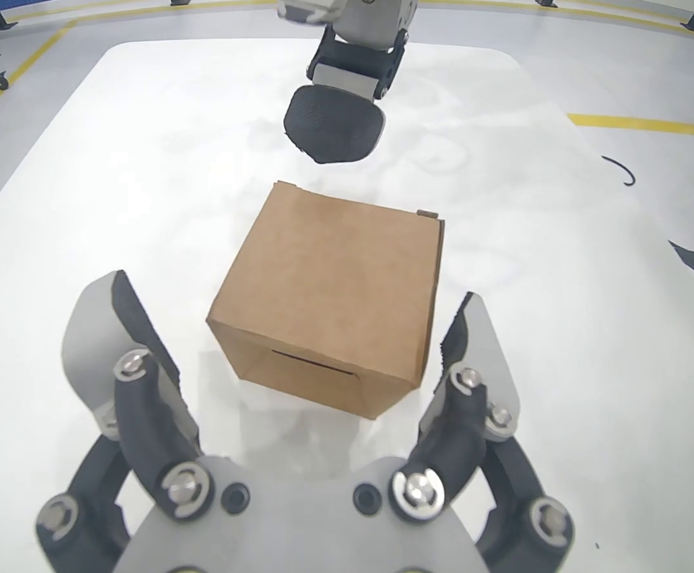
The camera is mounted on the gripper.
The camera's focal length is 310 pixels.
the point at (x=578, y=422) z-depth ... 0.19 m
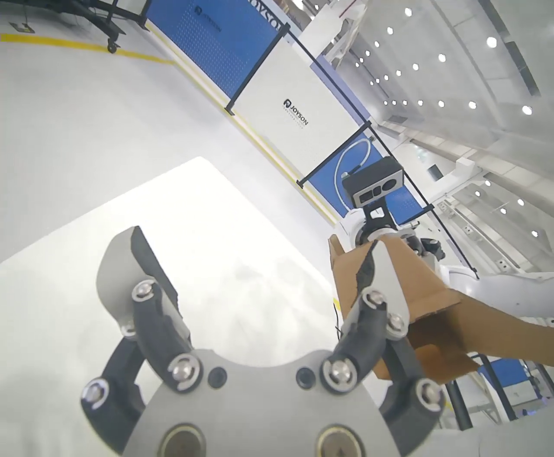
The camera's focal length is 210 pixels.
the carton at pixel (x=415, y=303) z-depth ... 0.15 m
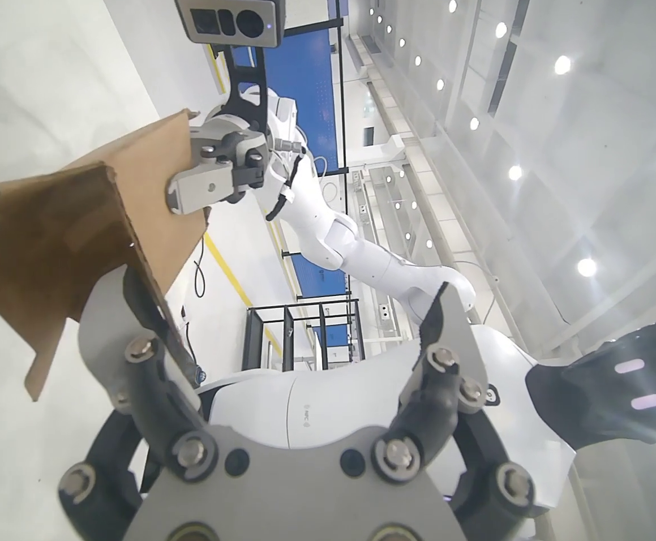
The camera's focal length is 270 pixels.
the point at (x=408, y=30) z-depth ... 5.38 m
